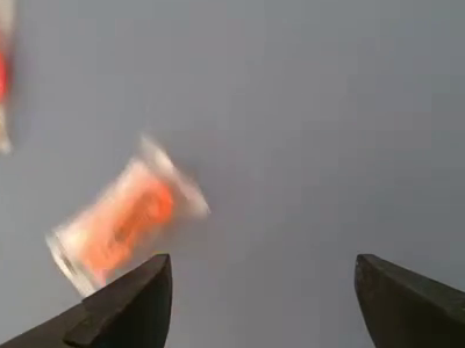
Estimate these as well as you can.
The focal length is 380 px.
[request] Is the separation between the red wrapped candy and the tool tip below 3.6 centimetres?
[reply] No
